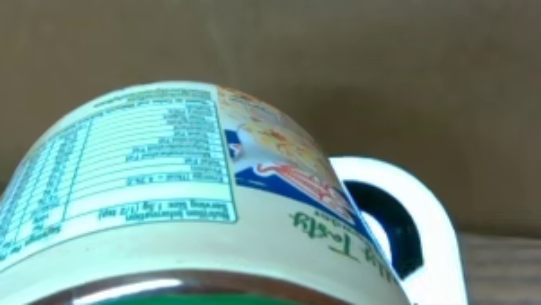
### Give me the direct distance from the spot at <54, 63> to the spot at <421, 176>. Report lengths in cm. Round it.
approximately 15 cm

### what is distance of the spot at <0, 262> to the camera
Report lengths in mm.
approximately 71 mm

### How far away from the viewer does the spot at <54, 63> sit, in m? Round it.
approximately 0.22 m

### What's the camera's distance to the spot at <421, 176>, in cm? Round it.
approximately 22 cm

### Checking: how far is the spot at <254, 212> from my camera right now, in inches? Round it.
approximately 3 in

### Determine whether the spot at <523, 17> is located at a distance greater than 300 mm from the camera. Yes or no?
no

